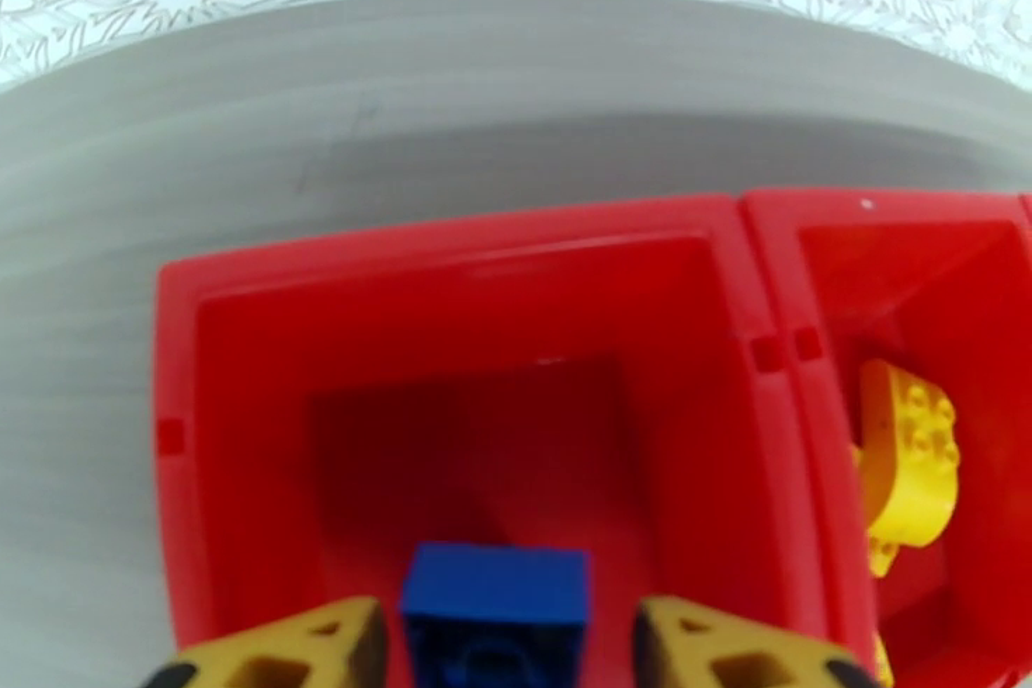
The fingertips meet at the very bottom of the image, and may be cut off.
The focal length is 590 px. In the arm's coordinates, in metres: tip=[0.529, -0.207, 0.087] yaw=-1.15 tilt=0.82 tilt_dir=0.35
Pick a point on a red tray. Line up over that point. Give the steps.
Red tray: pixel (553, 376)
Spot straight below the gripper: (484, 595)
Gap right in the image ≈ 0.021 m
Gap up in the image ≈ 0.064 m
Image right, in the arm's axes = (cos(yaw), sin(yaw)) = (cos(-1.15), sin(-1.15)) = (0.408, -0.913)
Image up, in the arm's axes = (-sin(yaw), cos(yaw)) = (0.913, 0.408)
Move = gap right * image right + gap up * image up = 0.021 * (0.408, -0.913) + 0.064 * (0.913, 0.408) = (0.067, 0.007) m
New position = tip + move = (0.529, -0.207) + (0.067, 0.007) = (0.596, -0.200) m
Distance to move = sqrt(0.067^2 + 0.007^2) = 0.067 m
Lined up before moving (within 0.02 m)? 0.067 >= 0.02, so no
